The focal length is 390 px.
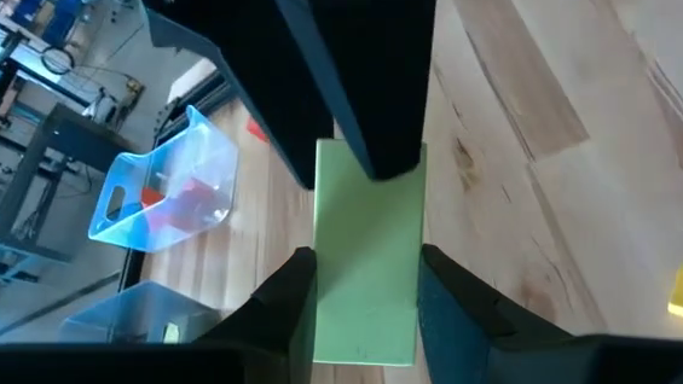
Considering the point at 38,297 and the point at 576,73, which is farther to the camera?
the point at 38,297

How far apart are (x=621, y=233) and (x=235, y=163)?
41.7 centimetres

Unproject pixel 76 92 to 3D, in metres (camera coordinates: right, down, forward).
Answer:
(-2.398, -0.903, 3.462)

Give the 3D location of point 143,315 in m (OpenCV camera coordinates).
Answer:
(-0.223, 0.139, 0.429)

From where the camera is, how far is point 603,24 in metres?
0.295

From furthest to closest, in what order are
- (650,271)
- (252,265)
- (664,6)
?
(252,265) > (664,6) > (650,271)

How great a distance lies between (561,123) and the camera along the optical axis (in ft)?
0.921

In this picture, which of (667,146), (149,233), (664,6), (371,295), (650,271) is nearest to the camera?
(371,295)

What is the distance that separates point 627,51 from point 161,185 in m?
0.559

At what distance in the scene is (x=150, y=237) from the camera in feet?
1.673

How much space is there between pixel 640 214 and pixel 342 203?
8.40 inches

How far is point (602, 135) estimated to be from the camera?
10.24 inches

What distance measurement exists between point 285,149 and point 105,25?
16.627 feet

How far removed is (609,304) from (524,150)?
118 millimetres

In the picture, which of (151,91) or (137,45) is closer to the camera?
(151,91)

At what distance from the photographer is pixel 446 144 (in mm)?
333

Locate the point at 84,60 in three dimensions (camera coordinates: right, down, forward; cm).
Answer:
(-263.5, -134.1, 391.8)

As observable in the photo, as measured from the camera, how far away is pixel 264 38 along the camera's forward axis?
0.114 meters

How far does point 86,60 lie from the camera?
3934 millimetres

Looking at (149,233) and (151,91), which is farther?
(151,91)

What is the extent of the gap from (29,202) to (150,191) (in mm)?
3458

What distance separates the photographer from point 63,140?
2849 millimetres

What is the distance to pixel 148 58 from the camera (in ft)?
12.104
